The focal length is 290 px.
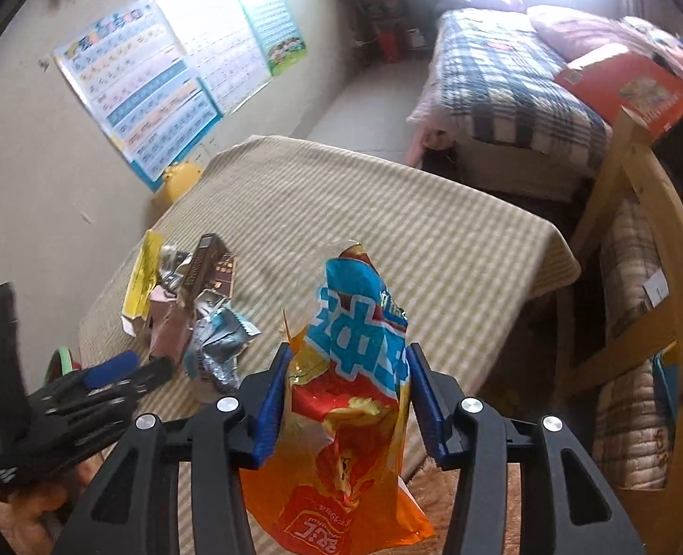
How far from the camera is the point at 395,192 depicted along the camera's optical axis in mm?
289

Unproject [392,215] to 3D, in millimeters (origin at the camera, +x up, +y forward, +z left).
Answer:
(60, 271, -49)

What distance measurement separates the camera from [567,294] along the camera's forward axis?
380 mm

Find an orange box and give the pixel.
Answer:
(627, 88)

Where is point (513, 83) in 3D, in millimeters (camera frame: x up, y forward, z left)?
(272, 273, -236)

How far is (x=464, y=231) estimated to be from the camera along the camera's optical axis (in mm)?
236

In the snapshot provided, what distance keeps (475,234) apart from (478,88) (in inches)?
9.15

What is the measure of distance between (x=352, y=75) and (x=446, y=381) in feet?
7.24

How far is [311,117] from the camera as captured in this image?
1.34 m

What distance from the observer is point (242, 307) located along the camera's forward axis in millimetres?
265

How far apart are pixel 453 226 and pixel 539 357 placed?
33.5 centimetres

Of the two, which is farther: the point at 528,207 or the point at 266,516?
the point at 528,207

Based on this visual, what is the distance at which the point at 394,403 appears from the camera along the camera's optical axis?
0.08 metres

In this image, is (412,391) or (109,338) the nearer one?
(412,391)

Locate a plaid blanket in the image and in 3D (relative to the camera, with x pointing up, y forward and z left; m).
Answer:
(512, 79), at (0.289, 0.282, -0.244)

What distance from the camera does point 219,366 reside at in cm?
20.6

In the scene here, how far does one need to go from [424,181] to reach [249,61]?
1.08 meters

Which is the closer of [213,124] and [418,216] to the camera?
[418,216]

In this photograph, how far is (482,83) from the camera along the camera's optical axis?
291mm
